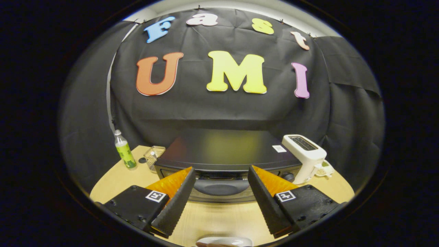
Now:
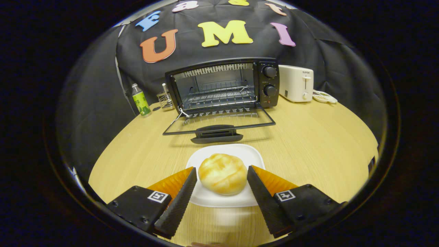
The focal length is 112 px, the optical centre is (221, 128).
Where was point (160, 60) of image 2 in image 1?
[154, 95]
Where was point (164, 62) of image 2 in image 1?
[158, 98]
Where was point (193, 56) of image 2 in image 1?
[192, 100]
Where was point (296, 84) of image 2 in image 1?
[304, 171]
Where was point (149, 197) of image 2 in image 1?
on the gripper
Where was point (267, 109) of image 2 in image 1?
hidden
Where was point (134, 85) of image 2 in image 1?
[117, 133]
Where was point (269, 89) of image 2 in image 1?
hidden
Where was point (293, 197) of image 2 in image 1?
on the gripper
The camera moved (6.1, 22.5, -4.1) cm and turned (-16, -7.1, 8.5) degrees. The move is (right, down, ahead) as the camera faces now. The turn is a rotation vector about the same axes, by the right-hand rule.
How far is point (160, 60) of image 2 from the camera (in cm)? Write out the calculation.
In image 1: (154, 95)
Lens distortion: too large to triangulate
Depth: about 53.4 cm
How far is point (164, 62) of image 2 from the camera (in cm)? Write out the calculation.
In image 1: (158, 98)
Lens distortion: too large to triangulate
Depth: about 54.4 cm
